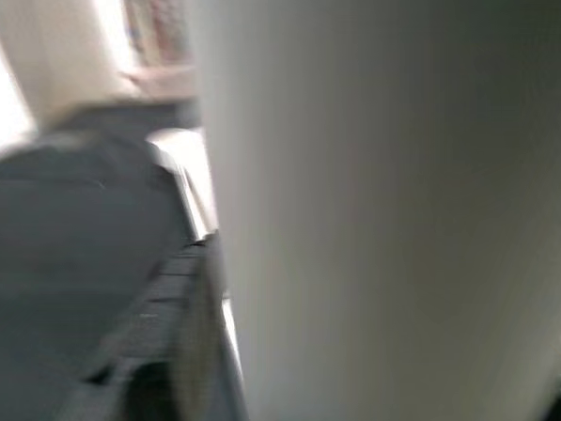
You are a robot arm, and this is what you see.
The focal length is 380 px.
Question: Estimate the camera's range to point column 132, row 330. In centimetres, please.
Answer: about 6.8 centimetres

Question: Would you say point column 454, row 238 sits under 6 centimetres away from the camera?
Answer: yes

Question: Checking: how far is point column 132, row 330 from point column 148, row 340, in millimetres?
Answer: about 5 millimetres

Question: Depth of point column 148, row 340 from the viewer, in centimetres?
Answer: about 6.5 centimetres

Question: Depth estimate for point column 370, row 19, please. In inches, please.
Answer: about 1.6 inches

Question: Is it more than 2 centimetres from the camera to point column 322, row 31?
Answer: yes

